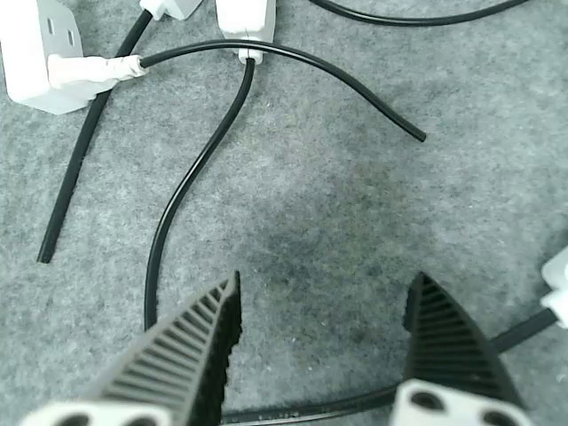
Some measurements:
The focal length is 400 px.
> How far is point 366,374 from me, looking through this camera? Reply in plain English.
It's roughly 5.9 inches from the lens.
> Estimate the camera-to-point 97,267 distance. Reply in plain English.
The depth is 6.9 inches.
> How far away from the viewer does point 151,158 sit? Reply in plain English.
It's roughly 7.3 inches from the lens.
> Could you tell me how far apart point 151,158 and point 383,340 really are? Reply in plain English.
About 5.0 inches, straight-line.
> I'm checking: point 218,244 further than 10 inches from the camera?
no
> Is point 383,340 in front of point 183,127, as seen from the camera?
yes
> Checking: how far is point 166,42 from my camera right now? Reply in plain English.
About 7.9 inches from the camera.
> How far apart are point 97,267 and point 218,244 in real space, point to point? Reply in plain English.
My estimate is 2.2 inches.
